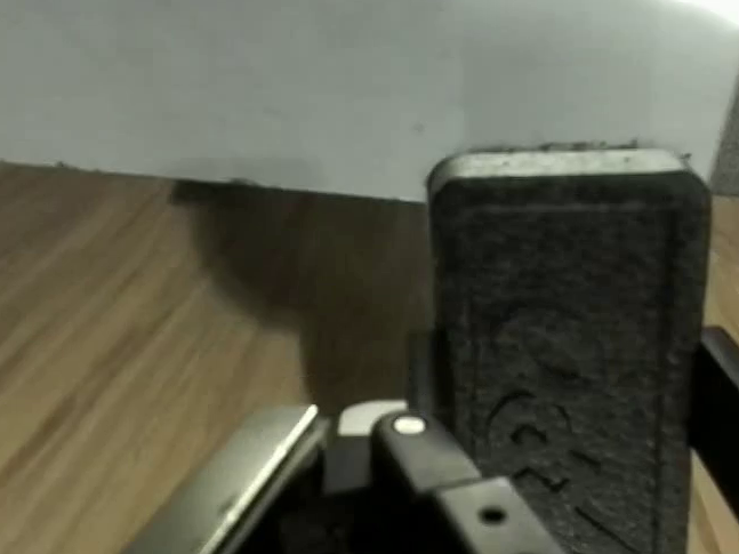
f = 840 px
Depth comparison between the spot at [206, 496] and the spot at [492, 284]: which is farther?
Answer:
The spot at [492, 284] is more distant.
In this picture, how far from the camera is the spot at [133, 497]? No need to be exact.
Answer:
Maybe 53 cm.
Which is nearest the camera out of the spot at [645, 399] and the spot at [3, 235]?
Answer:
Pretty sure it's the spot at [645, 399].
